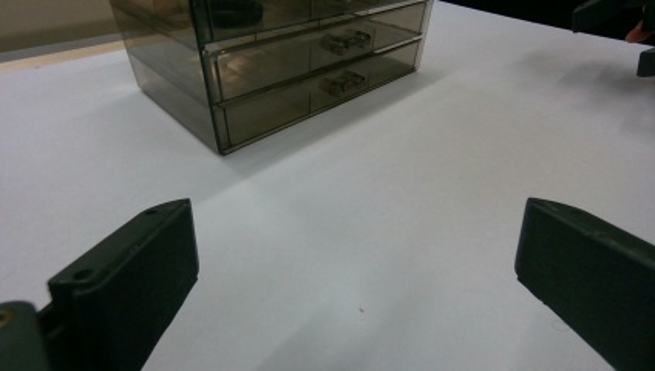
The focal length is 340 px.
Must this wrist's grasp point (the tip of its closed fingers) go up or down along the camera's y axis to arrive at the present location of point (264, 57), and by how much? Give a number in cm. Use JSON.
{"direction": "up", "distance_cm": 8.7}

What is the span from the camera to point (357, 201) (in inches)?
7.62

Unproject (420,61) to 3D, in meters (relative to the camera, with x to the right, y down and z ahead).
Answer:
(0.097, -0.130, 0.348)

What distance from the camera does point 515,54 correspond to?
1.362ft

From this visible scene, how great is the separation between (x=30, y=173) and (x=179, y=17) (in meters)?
0.131

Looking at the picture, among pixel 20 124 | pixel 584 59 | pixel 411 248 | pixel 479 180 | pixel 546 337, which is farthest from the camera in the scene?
pixel 584 59

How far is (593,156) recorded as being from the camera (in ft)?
0.797

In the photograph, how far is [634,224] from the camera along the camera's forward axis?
0.191 meters

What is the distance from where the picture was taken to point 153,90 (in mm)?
260

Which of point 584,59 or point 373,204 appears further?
point 584,59

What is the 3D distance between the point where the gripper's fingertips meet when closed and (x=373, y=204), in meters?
0.080

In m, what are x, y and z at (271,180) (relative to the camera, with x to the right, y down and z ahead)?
(-0.034, -0.004, 0.205)

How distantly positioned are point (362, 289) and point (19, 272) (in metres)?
0.151

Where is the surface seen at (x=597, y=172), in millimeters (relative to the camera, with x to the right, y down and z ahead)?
(185, -9, 228)

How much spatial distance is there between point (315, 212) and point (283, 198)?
0.071ft

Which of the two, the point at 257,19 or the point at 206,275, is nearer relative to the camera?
the point at 206,275

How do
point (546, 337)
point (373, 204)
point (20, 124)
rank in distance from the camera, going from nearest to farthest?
point (546, 337) → point (373, 204) → point (20, 124)

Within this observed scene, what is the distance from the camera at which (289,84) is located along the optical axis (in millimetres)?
232

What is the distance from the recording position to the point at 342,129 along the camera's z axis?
256mm

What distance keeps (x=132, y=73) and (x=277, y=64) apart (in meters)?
0.187

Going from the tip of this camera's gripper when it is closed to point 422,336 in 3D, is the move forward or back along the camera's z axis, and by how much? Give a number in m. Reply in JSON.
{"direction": "forward", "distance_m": 0.020}

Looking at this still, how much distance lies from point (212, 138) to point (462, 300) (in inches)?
6.72

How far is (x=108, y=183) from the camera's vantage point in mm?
196

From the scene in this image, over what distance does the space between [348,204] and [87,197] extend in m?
0.146

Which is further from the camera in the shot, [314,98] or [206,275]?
[314,98]

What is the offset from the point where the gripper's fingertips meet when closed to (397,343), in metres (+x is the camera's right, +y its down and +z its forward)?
(0.018, 0.054, 0.017)

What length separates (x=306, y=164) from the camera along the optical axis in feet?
0.720
